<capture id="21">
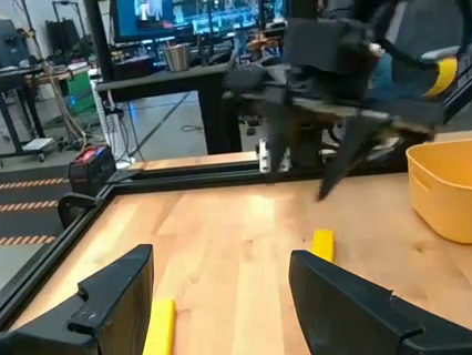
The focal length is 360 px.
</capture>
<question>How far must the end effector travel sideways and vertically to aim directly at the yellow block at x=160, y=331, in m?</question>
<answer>left by 0.047, down by 0.178</answer>
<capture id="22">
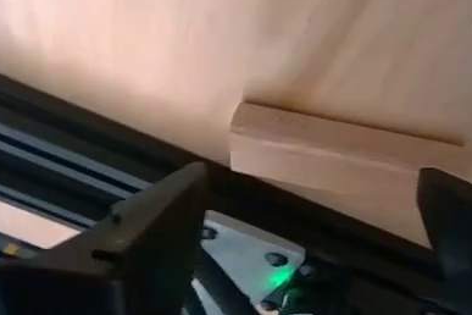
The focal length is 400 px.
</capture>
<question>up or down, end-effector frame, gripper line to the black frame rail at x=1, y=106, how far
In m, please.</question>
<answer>up by 0.007</answer>
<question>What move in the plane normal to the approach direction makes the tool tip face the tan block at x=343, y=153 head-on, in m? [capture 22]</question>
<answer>right by 0.009, up by 0.000</answer>
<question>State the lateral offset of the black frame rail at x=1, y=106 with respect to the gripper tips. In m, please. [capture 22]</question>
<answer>left by 0.123</answer>
